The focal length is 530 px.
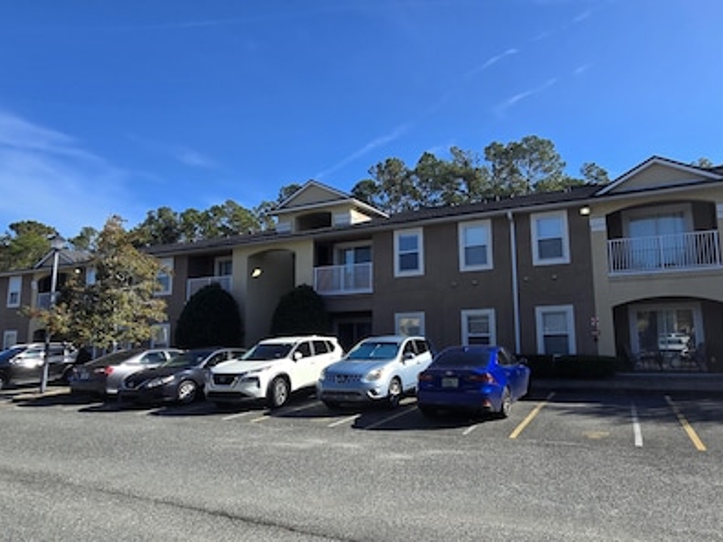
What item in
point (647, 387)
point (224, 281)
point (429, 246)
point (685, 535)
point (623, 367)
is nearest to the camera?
point (685, 535)

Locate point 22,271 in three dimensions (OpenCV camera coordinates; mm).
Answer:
(-18266, 45, 31525)

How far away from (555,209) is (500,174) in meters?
27.0

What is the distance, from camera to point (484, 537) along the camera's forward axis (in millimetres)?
4371

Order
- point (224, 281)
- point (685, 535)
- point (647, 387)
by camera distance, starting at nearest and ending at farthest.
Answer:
point (685, 535)
point (647, 387)
point (224, 281)

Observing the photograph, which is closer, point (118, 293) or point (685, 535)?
point (685, 535)

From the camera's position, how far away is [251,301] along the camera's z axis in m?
23.2

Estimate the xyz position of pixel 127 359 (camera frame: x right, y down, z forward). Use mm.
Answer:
(-6806, 2619, 16650)

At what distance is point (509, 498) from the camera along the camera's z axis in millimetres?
5382

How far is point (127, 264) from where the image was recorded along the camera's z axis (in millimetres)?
17669

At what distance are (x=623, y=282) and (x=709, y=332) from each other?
3.18 meters

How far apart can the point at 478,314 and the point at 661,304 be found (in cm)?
606

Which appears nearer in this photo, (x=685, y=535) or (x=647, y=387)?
(x=685, y=535)

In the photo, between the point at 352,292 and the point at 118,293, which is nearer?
the point at 118,293

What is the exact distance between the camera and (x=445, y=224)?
19.2 meters

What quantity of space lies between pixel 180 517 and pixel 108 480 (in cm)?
204

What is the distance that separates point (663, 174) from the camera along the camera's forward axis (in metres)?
15.9

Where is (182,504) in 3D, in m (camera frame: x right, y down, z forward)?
(-1.81, 2.39, 5.72)

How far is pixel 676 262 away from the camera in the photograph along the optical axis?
1556 centimetres

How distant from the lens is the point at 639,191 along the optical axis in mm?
15813

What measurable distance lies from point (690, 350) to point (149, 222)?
169 ft

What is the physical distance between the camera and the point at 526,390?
12010 millimetres

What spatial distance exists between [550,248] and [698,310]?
508 cm
